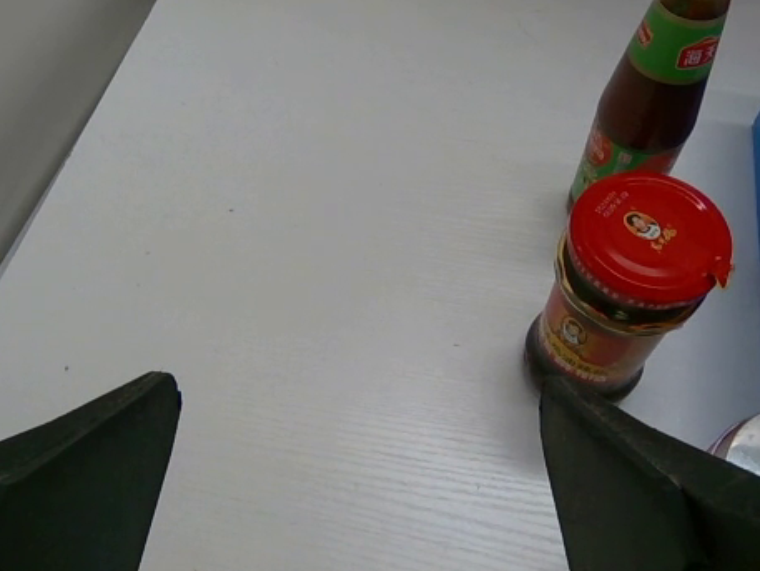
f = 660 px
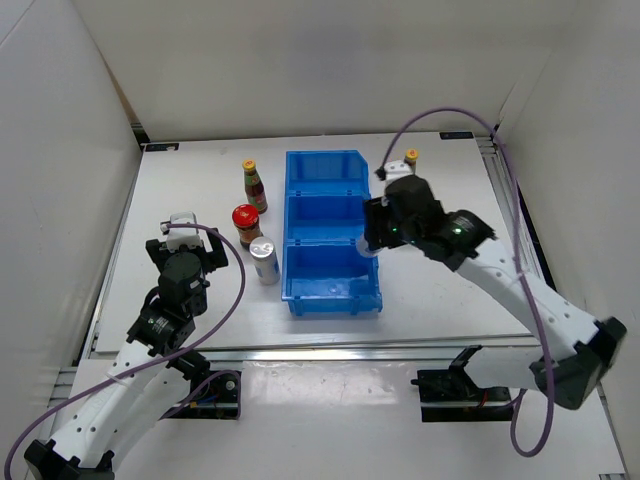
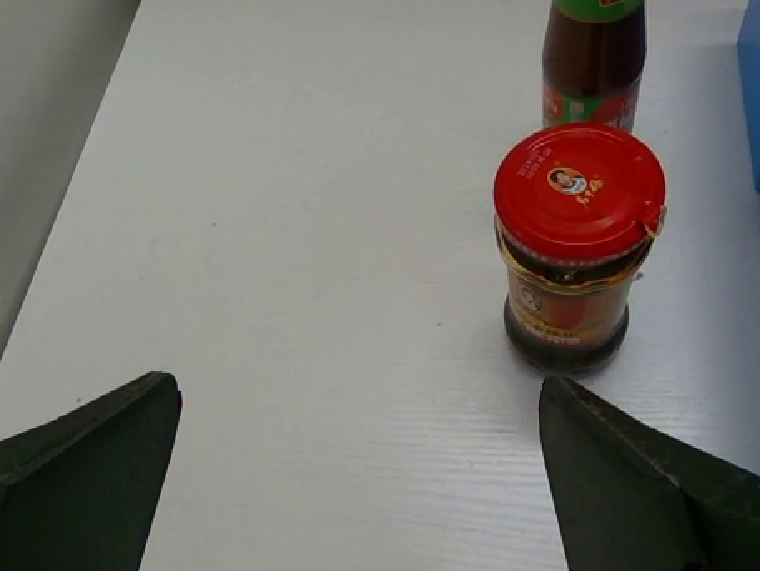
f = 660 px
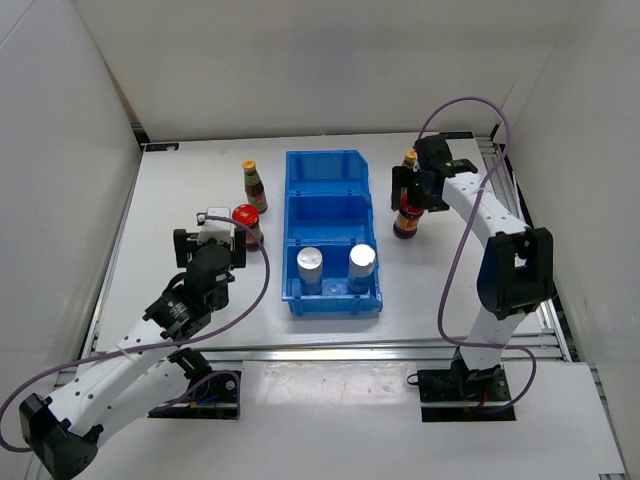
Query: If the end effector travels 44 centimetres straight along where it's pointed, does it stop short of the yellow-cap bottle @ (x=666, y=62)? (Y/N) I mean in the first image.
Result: N.
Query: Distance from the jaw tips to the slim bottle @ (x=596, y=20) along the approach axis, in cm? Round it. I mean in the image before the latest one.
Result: 22
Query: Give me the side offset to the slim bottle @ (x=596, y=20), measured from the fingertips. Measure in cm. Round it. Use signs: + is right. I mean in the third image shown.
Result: 11
